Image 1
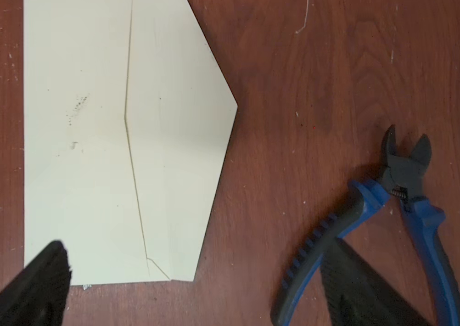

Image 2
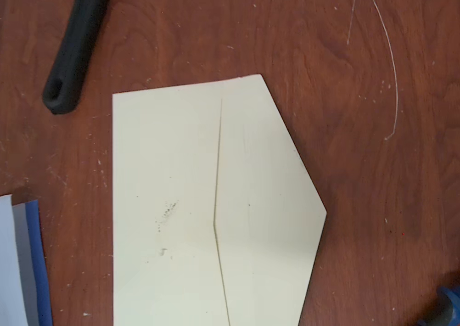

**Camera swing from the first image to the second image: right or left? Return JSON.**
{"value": "left"}

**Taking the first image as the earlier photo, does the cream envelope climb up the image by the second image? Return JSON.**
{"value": "no"}

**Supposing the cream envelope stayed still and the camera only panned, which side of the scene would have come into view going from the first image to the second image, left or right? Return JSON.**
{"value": "left"}

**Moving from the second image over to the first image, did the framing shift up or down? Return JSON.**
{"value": "down"}

